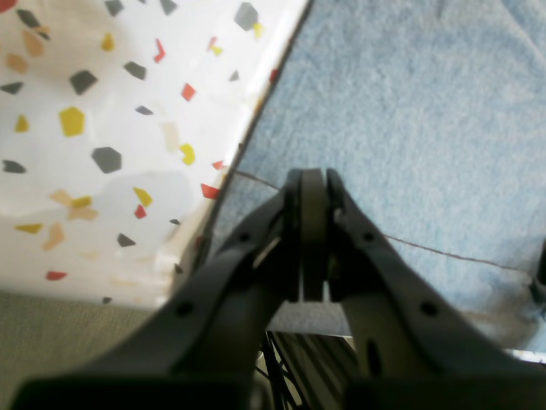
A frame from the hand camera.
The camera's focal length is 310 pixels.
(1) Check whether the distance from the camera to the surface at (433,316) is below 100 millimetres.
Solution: yes
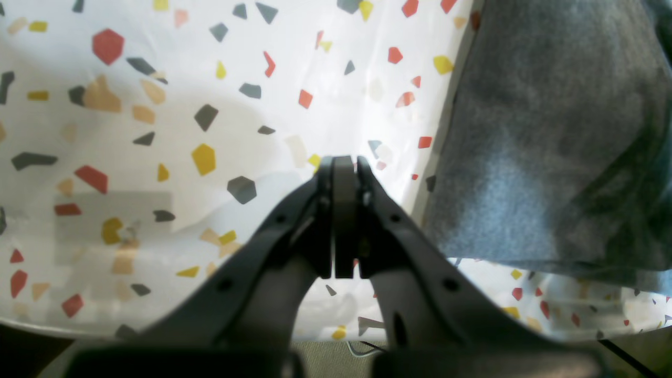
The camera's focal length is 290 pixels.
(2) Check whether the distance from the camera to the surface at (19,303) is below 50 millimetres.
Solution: no
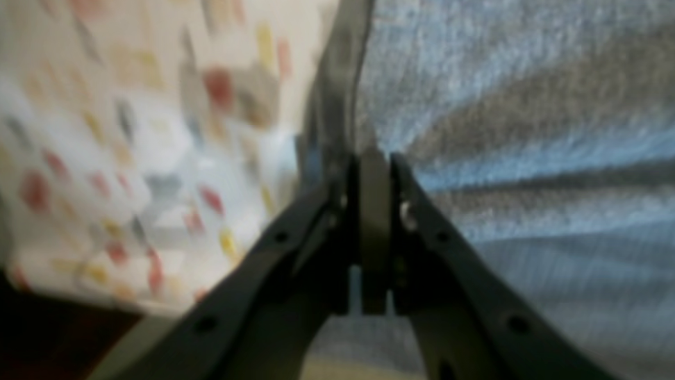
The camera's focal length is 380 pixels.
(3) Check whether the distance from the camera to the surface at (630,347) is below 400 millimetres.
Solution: yes
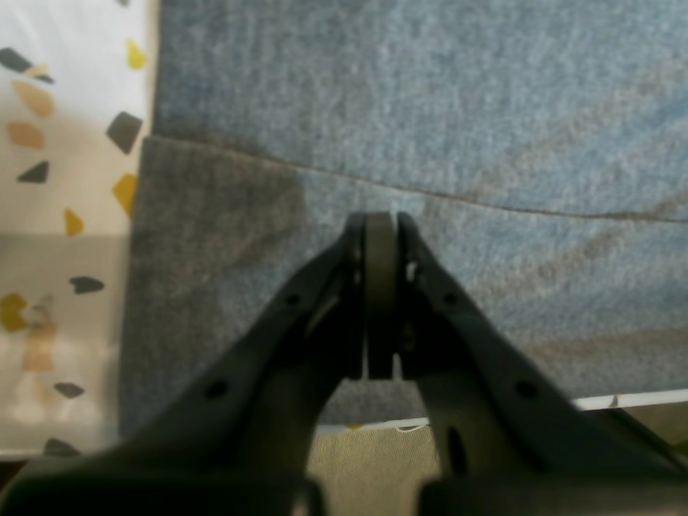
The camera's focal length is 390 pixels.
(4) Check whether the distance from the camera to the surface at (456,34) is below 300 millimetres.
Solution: yes
